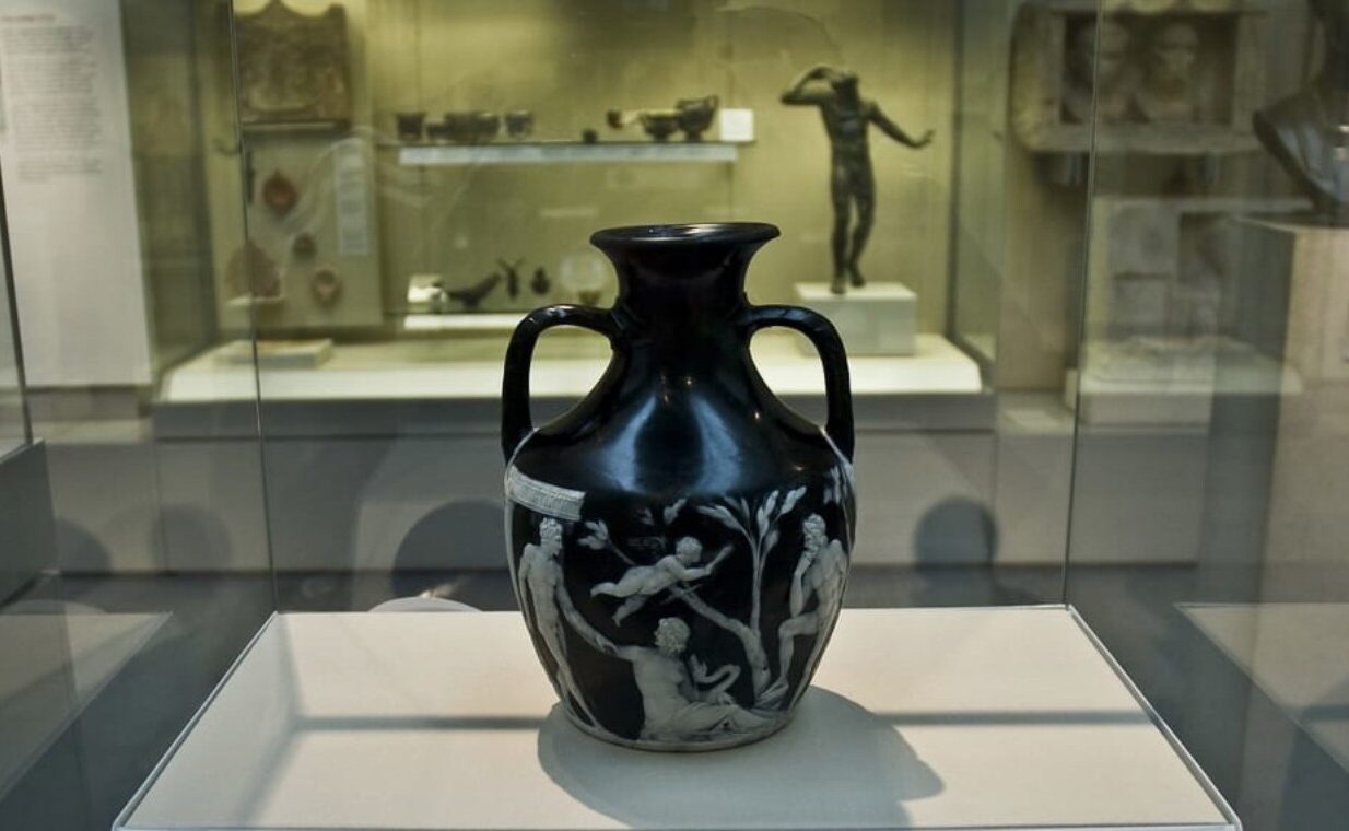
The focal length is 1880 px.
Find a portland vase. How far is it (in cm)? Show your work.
Position in the image: (680, 502)
Edges: (680, 226), (680, 749)
Size in pixels = 749 - 226 = 523 px
Actual size ~ 24.5 cm
Depth = focal length * actual size / size in pixels = 1880 * 24.5 / 523 = 88.1 cm
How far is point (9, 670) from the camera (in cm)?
90.8
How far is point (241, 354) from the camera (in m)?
1.280
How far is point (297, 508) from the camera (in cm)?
128.8
